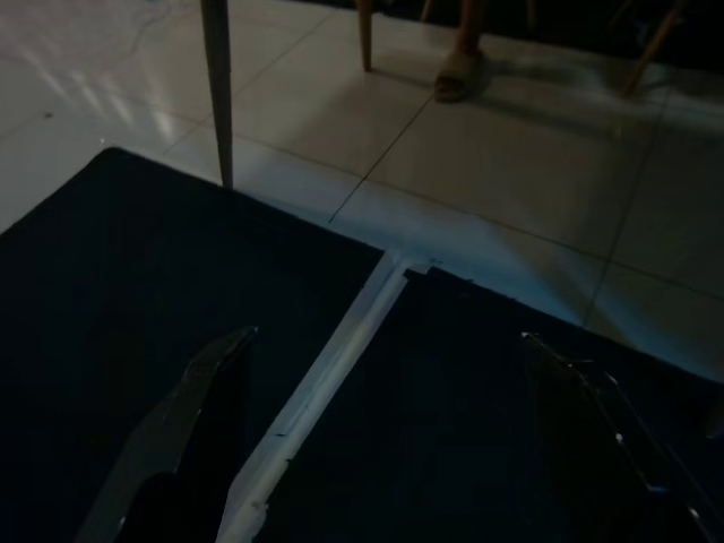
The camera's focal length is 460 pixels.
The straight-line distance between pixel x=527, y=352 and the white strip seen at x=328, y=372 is 0.373 metres.
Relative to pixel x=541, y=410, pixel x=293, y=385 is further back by 0.351 metres.
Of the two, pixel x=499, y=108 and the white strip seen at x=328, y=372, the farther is pixel x=499, y=108.
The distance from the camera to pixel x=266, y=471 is 0.406 metres.
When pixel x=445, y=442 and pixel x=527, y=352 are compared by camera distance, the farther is pixel x=445, y=442.
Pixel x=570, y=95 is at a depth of 0.880 metres.
